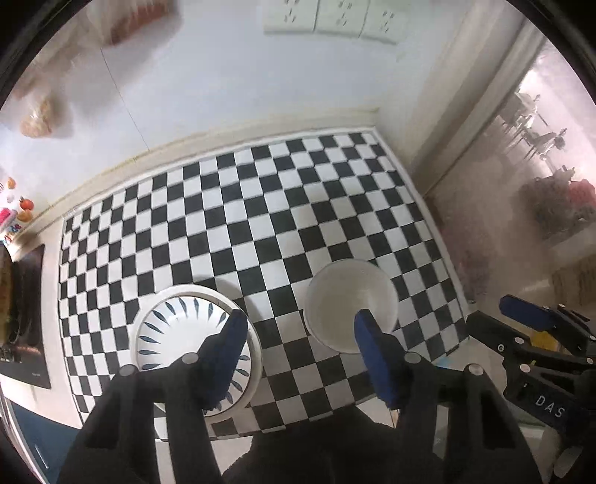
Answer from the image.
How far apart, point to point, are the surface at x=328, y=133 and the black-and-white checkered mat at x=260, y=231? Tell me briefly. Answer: That's roughly 0.327 m.
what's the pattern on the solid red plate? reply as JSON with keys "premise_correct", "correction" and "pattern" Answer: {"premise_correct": false, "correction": "the plate is white, not solid red", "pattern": "dark blue leaf-like marks around the rim"}
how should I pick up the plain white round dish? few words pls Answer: Grip the rim gently, keep it level.
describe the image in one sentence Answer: A fisheye view looks down on a counter with a black-and-white checkered covering, holding a patterned plate and a plain white round dish, with dark gripper fingers in the foreground.
